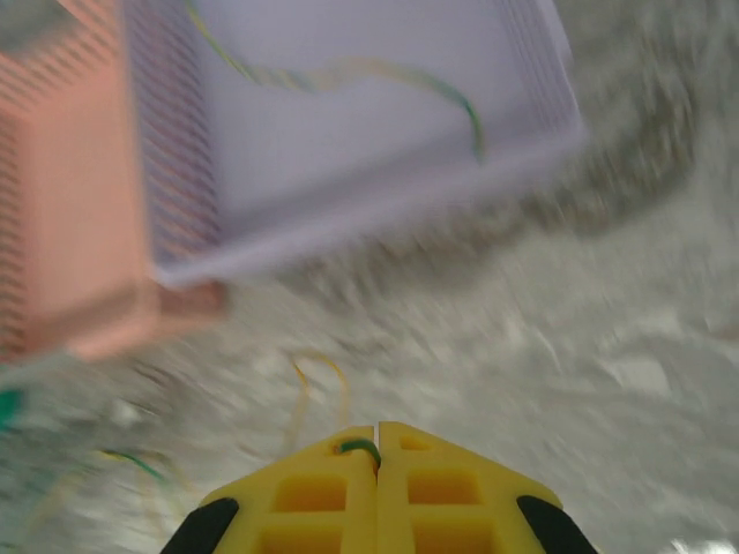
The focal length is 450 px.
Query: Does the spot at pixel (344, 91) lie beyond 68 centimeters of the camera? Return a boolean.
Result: false
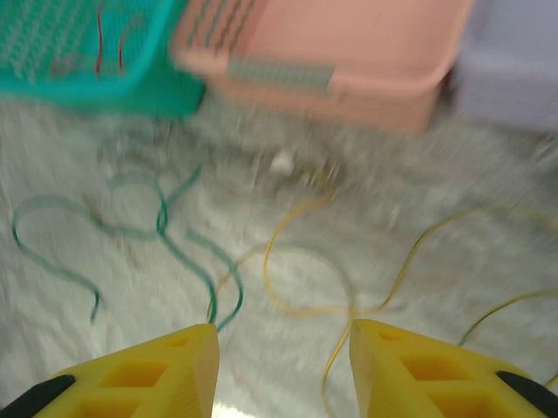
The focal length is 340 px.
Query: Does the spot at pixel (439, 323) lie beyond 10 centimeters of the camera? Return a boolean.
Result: true
